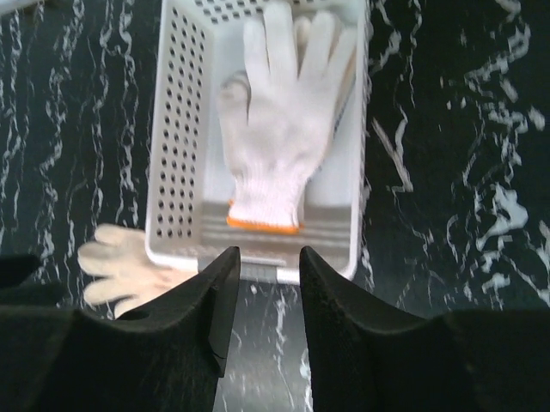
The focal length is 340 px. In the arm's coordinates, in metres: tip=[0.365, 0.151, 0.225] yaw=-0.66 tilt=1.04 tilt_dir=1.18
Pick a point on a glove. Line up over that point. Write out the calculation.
Glove: pixel (276, 148)
Going straight down, the gripper lands at: (357, 250)
Offset right in the image ≈ -0.073 m
Offset up in the image ≈ 0.104 m
Image right, in the arm's axes = (cos(yaw), sin(yaw)) = (cos(-0.66), sin(-0.66)) = (0.790, -0.613)
Image up, in the arm's axes = (-sin(yaw), cos(yaw)) = (0.613, 0.790)
Move = offset right * image right + offset up * image up = -0.073 * (0.790, -0.613) + 0.104 * (0.613, 0.790) = (0.006, 0.127) m
New position = tip + move = (0.365, 0.151) + (0.006, 0.127) = (0.371, 0.278) m
Distance to move = sqrt(0.006^2 + 0.127^2) = 0.127 m
Lined up before moving (within 0.02 m)? 0.127 >= 0.02, so no
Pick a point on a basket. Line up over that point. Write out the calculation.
Basket: pixel (187, 231)
Going straight down, the gripper lands at: (357, 250)
Offset right in the image ≈ -0.187 m
Offset up in the image ≈ 0.021 m
Image right, in the arm's axes = (cos(yaw), sin(yaw)) = (cos(-0.66), sin(-0.66)) = (0.790, -0.613)
Image up, in the arm's axes = (-sin(yaw), cos(yaw)) = (0.613, 0.790)
Move = offset right * image right + offset up * image up = -0.187 * (0.790, -0.613) + 0.021 * (0.613, 0.790) = (-0.135, 0.131) m
New position = tip + move = (0.365, 0.151) + (-0.135, 0.131) = (0.230, 0.282) m
Distance to move = sqrt((-0.135)^2 + 0.131^2) = 0.188 m
Lined up before moving (within 0.02 m)? 0.188 >= 0.02, so no
